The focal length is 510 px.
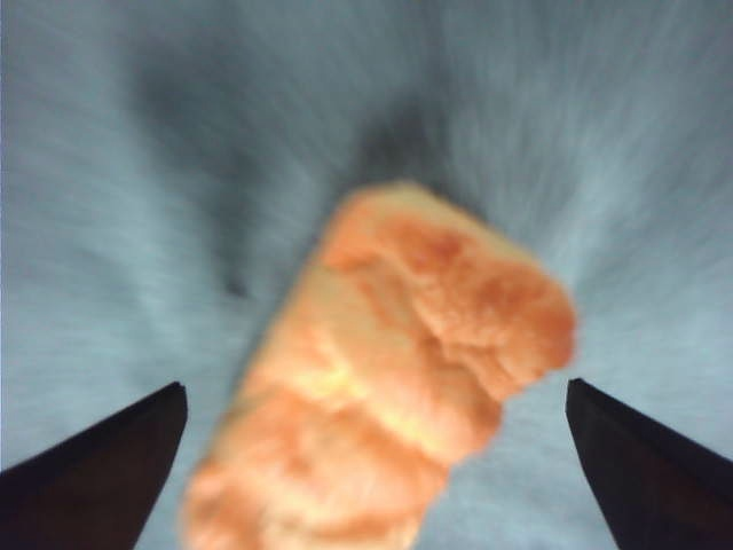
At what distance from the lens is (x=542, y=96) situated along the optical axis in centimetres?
12.4

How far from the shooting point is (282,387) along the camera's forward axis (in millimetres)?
122

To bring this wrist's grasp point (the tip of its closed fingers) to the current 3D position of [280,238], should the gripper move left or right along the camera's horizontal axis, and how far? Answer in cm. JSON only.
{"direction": "left", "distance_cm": 2.7}

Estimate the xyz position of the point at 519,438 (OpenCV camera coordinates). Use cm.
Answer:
(4.6, 5.3, 16.6)

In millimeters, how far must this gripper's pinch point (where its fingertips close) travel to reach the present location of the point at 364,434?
11

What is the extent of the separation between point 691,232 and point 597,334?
0.04m

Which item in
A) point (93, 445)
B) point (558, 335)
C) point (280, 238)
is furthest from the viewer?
point (280, 238)

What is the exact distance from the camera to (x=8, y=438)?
17.1 cm

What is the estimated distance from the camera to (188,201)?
137 millimetres

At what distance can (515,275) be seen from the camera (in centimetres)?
11.1

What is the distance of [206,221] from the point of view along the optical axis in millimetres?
139

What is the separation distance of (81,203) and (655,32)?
147 millimetres

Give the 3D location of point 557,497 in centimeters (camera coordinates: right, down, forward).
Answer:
(6.1, 7.6, 17.5)

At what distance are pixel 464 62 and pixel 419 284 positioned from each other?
54mm

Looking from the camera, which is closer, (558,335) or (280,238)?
(558,335)

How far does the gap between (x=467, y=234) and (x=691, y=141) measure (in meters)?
0.06

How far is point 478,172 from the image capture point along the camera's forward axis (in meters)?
0.13

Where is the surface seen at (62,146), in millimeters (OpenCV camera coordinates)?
(-80, -32, 132)

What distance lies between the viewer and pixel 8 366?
0.522 ft

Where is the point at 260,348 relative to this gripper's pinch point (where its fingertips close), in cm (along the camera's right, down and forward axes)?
(-3.5, -0.7, 3.1)

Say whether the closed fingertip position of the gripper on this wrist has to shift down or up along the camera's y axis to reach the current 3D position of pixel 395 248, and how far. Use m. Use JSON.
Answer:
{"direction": "up", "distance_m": 0.035}

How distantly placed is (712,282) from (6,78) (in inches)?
7.45

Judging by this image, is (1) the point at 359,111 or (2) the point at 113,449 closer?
(2) the point at 113,449

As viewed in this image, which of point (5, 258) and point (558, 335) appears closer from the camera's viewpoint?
point (558, 335)

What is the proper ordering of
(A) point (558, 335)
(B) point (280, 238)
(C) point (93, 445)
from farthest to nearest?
(B) point (280, 238), (A) point (558, 335), (C) point (93, 445)

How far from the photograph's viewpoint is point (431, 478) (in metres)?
0.12

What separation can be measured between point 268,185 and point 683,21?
0.342ft
